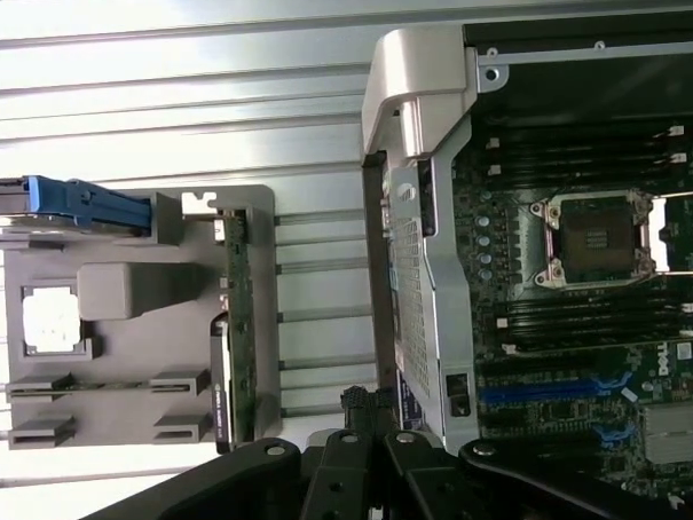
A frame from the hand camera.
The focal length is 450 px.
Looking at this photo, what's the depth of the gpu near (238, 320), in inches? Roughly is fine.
The gpu near (238, 320) sits about 12 in away.
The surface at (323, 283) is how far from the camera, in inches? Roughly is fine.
Somewhere near 15 in.
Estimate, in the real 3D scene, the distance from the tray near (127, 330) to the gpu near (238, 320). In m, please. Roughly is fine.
0.12 m
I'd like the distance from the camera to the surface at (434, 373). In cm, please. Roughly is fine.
About 21 cm.
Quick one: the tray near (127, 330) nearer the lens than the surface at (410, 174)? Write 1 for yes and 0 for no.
0
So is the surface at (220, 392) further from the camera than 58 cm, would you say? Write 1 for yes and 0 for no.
0
